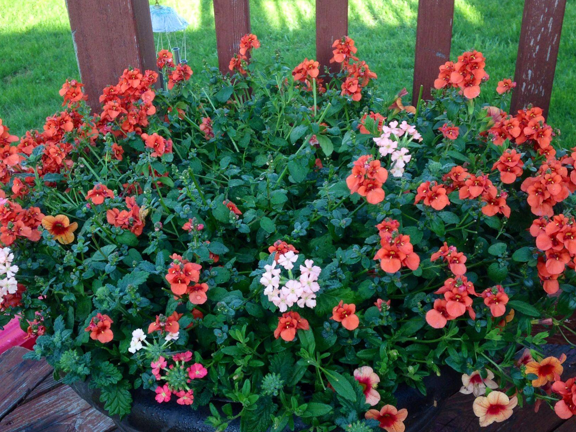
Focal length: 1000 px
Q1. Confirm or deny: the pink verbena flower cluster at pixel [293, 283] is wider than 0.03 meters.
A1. Yes

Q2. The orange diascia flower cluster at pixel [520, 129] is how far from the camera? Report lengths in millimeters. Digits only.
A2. 1051

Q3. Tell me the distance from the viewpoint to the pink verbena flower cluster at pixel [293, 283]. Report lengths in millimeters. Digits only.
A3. 905

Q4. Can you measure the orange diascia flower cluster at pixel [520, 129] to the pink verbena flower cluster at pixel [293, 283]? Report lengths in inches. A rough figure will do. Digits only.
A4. 13

